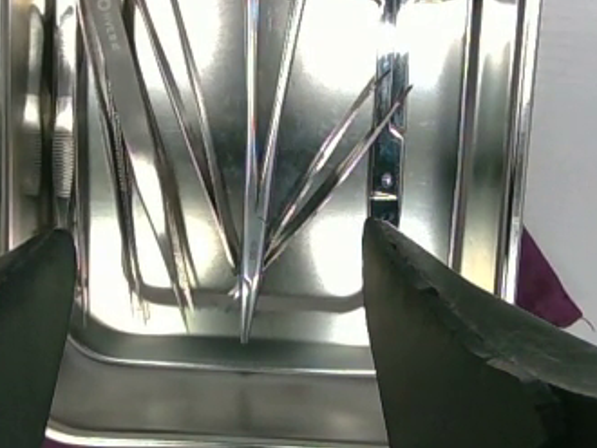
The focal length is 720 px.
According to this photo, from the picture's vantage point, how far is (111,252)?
10.06 inches

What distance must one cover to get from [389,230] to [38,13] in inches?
6.09

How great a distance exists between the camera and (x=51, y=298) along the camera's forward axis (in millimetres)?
128

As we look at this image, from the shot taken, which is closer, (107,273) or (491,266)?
(491,266)

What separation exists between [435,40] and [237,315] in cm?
11.9

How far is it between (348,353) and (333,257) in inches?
1.43

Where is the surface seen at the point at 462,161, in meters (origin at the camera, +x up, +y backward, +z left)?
(0.022, -0.252, -0.056)

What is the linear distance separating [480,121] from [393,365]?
138 mm

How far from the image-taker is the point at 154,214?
9.95 inches

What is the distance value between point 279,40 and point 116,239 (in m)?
0.091

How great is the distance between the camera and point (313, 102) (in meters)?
0.246

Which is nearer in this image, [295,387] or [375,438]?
[375,438]

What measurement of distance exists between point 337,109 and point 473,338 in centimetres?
16.8

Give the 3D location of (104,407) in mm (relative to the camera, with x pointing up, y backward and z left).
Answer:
(-60, -238, 64)

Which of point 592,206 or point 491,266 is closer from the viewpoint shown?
point 491,266

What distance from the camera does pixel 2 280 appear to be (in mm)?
108

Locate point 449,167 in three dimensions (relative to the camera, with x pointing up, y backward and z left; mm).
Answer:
(20, -255, -53)

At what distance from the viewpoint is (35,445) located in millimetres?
121

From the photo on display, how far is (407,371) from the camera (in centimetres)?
11.4

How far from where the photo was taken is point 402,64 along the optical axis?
9.65 inches

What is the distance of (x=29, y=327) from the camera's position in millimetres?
116
